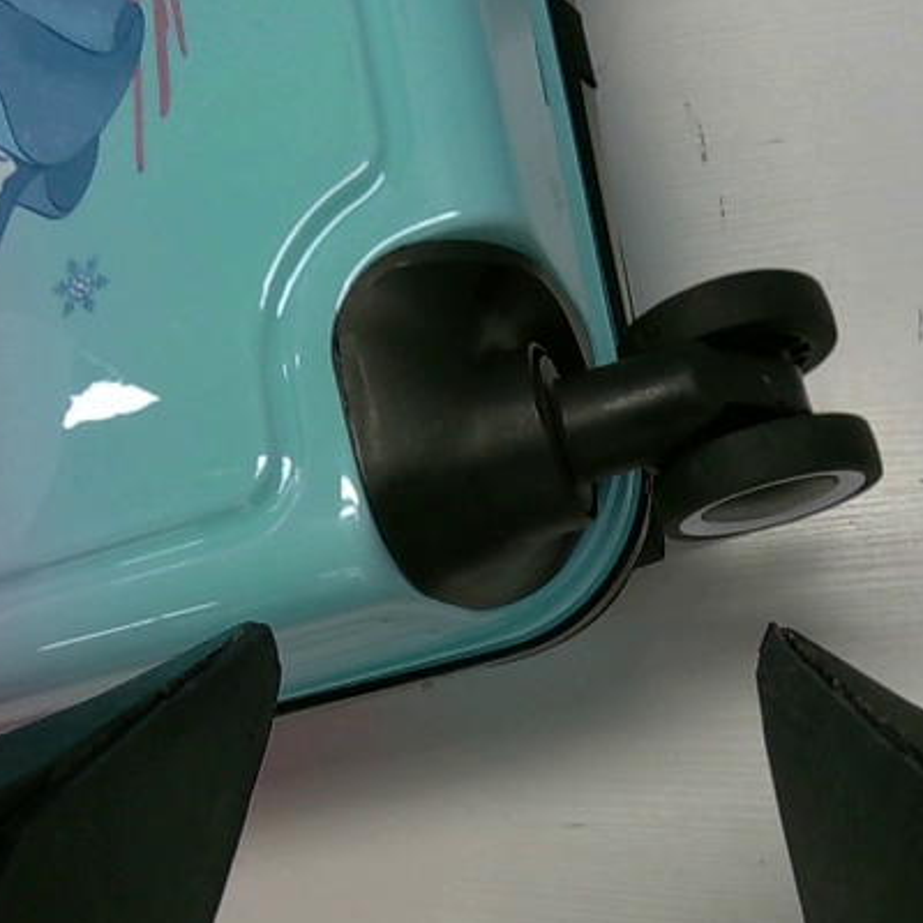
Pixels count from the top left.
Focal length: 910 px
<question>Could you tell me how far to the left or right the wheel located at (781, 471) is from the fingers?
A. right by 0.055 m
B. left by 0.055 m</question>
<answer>A.</answer>
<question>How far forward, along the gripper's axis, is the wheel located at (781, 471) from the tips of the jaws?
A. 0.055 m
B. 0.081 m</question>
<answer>A.</answer>
